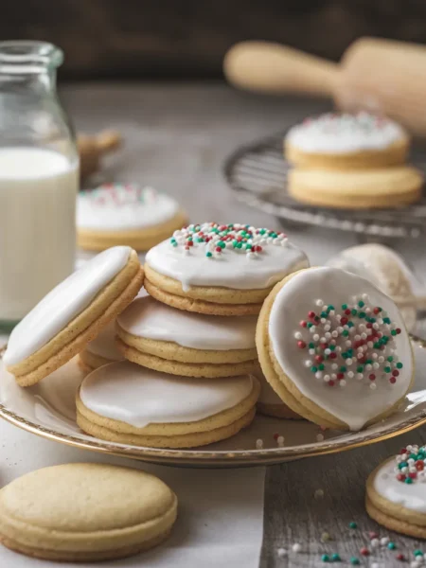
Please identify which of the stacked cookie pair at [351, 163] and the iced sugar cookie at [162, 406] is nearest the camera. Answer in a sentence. Out of the stacked cookie pair at [351, 163] and the iced sugar cookie at [162, 406], closest to the camera is the iced sugar cookie.
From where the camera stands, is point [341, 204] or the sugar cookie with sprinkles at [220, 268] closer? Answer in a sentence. The nearer to the camera, of point [341, 204] and the sugar cookie with sprinkles at [220, 268], is the sugar cookie with sprinkles at [220, 268].
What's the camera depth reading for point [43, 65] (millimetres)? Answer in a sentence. From where the picture was taken, point [43, 65] is about 618 mm away.
